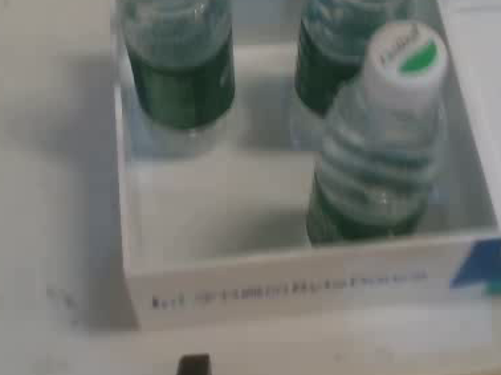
Q: Which direction, left or right, in the image should the bottle at (174, 7) be carried to place it onto the white cap at (406, 64)? Answer in JSON.
A: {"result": "right"}
Q: If image x increased to the left instead, would the x of the bottle at (174, 7) minus the x of the white cap at (406, 64) be positive or negative? Answer in JSON.
A: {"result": "positive"}
